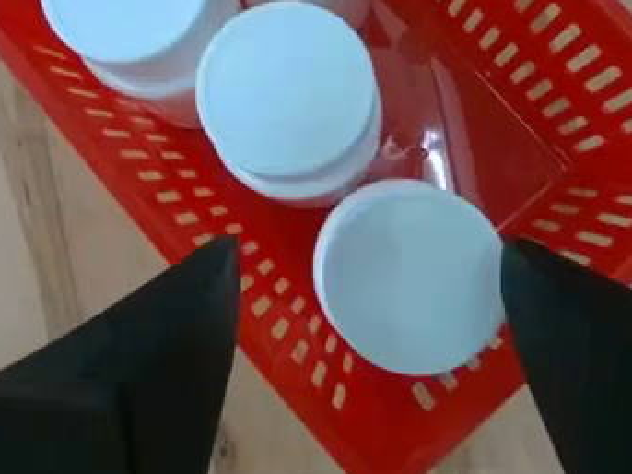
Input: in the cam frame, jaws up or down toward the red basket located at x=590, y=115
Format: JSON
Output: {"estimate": "up"}
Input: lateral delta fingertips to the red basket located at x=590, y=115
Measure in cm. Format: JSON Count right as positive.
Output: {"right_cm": 6.3}
